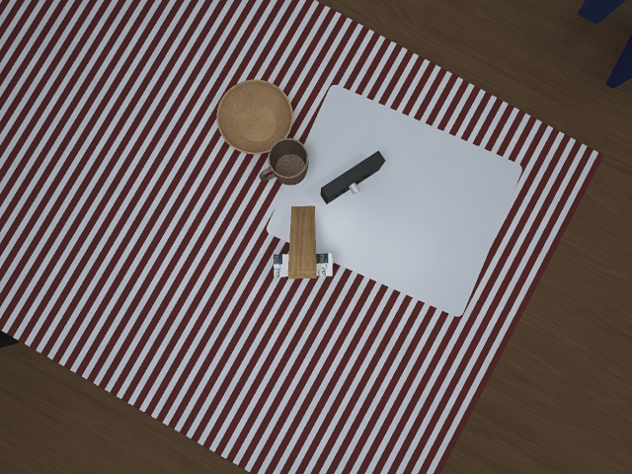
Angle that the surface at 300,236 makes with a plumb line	39 deg
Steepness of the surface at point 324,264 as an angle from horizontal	0 deg
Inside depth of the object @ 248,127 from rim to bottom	5 centimetres
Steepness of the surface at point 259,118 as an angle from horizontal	0 deg
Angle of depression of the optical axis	86 deg
